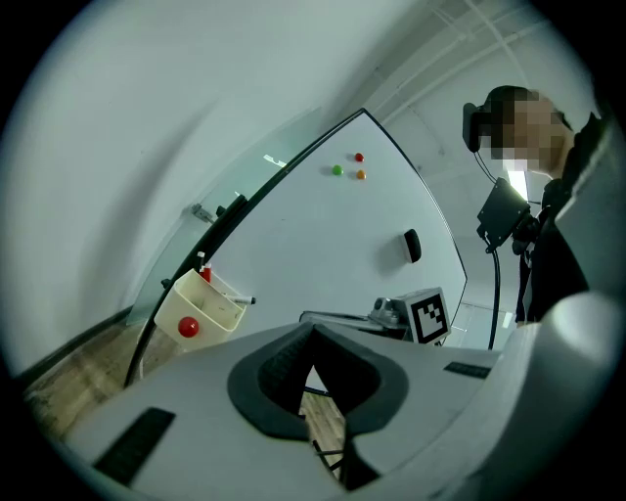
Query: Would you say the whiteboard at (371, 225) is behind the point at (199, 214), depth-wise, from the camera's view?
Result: no
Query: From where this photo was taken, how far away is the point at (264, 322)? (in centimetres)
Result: 31.0 centimetres
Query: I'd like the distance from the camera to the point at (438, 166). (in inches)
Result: 65.7 inches
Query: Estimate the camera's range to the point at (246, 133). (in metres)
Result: 0.697 metres
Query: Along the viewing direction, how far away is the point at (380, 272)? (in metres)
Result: 0.417 metres
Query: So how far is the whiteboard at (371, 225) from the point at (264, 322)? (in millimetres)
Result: 379 millimetres
